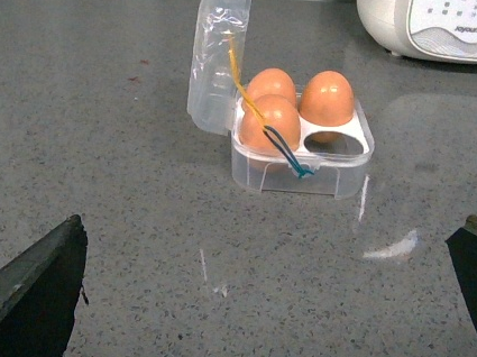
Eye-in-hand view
distance from camera to the egg near (269, 81) (millimetres) = 335
side offset the egg near (269, 81) (millimetres; use signs: + is right) = 22
